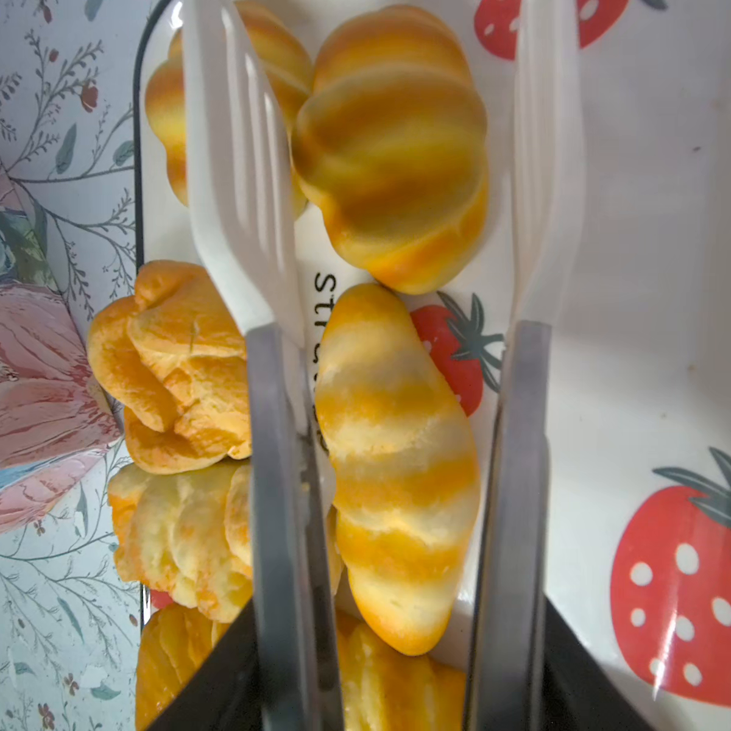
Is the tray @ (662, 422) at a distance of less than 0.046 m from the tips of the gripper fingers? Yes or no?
no
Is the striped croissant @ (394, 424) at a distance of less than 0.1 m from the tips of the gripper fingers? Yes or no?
yes
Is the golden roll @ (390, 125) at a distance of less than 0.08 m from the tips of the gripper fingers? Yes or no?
no
